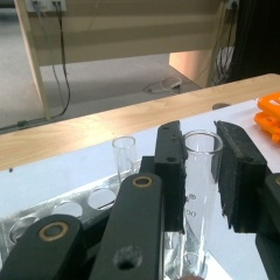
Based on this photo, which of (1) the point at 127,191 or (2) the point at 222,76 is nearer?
(1) the point at 127,191

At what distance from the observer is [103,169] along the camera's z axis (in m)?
0.303

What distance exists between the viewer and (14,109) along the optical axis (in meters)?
1.719

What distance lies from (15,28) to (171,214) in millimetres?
3633

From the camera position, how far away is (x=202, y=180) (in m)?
0.094

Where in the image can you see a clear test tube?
[200, 175]

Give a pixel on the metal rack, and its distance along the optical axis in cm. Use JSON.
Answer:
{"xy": [42, 209], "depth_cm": 17.1}

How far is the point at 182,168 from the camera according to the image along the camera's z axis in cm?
8.5

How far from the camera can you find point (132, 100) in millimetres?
1776

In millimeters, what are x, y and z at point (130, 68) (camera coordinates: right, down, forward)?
(-79, -626, 2241)

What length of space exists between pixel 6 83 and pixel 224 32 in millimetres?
1614

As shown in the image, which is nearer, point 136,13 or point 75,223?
point 75,223

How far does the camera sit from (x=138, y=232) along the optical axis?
0.056 meters

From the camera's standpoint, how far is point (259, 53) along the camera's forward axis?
128.8 cm

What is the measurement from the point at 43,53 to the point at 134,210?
1.476m

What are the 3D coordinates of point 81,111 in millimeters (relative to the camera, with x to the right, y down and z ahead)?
(-364, -180, 1658)

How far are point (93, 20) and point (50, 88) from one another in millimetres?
581

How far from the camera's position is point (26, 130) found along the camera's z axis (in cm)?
39.6

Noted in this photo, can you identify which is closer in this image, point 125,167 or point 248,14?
point 125,167
